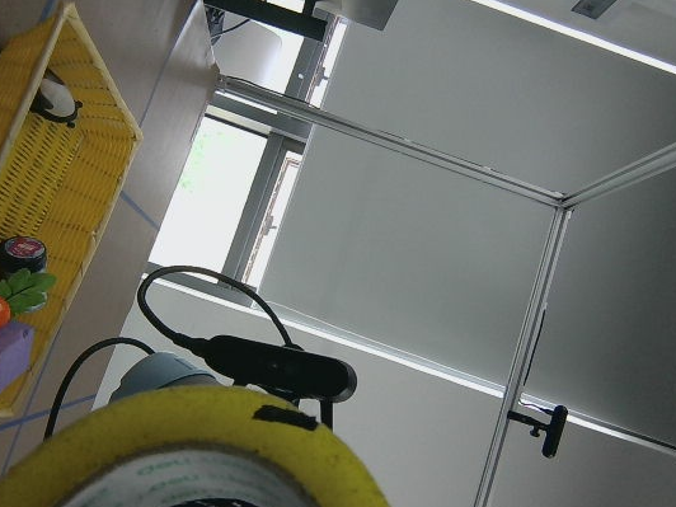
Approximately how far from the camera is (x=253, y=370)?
1.107ft

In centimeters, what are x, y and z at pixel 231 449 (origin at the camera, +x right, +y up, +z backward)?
(-2.9, -5.3, -15.8)

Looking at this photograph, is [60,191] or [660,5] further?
[660,5]

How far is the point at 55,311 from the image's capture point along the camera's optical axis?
735mm

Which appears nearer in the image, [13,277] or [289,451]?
[289,451]

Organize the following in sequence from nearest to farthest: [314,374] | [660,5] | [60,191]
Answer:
[314,374] → [60,191] → [660,5]

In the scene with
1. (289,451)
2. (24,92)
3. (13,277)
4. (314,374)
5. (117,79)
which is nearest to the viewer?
(289,451)

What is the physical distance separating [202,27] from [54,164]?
1.839ft

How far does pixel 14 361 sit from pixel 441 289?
2220 mm

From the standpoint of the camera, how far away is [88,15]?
0.696 meters

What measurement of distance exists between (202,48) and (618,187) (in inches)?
36.46

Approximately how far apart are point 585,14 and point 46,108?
8.594 ft

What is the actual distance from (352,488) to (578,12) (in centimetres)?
290.7

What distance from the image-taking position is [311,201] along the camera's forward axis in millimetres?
2679

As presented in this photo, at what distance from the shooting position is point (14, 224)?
671 mm

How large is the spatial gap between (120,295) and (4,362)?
622 millimetres

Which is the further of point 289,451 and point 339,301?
point 339,301

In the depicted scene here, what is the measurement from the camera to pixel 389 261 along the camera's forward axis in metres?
2.693

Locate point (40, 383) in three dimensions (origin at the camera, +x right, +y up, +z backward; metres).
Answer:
(-0.482, -0.210, -0.940)

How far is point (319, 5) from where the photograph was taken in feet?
4.060

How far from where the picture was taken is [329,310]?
265.5cm

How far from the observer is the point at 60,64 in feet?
1.971

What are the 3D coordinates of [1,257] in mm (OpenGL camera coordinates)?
(-368, -4, -639)
